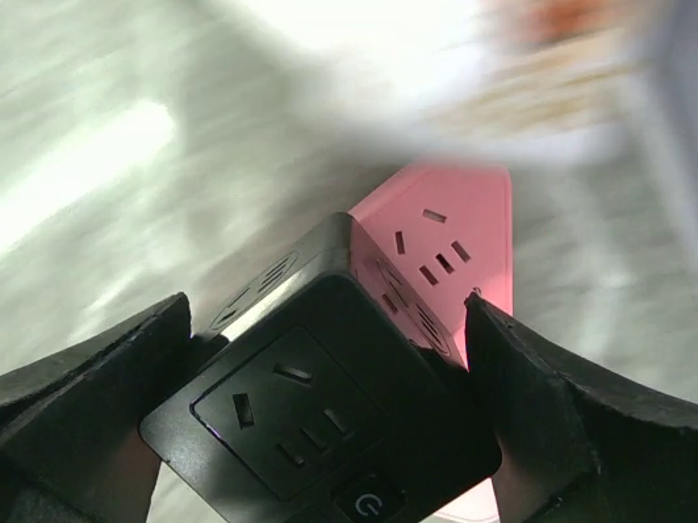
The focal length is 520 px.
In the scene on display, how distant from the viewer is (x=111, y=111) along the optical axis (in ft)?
0.61

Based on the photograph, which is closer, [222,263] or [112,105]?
[112,105]

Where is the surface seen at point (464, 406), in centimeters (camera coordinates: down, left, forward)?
(3.0, -2.4, 10.9)

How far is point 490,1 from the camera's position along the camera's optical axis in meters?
0.18

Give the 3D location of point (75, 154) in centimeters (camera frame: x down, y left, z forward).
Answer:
(-4.0, 10.3, 19.1)

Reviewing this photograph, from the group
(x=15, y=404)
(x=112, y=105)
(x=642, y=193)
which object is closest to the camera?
(x=15, y=404)

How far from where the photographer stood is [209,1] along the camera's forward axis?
17.3 cm

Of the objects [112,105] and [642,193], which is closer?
[112,105]

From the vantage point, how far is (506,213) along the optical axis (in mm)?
187

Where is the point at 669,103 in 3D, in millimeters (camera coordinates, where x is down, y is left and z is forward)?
(-60, -121, 192)

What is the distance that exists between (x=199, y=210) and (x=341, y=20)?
3.49 inches

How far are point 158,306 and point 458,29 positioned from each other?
5.39 inches

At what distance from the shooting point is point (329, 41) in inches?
7.07

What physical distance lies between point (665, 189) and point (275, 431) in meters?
0.18

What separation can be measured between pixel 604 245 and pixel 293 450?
0.16m

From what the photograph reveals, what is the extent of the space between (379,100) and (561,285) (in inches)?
4.34

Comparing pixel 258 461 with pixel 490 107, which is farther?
pixel 490 107

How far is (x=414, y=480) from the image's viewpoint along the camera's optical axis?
0.11 meters

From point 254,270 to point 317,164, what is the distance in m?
0.05

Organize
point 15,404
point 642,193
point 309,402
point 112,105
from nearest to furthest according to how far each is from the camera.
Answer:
point 15,404 < point 309,402 < point 112,105 < point 642,193

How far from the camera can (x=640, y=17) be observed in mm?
181

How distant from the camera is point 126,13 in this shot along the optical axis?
173 mm

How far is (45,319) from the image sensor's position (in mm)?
216
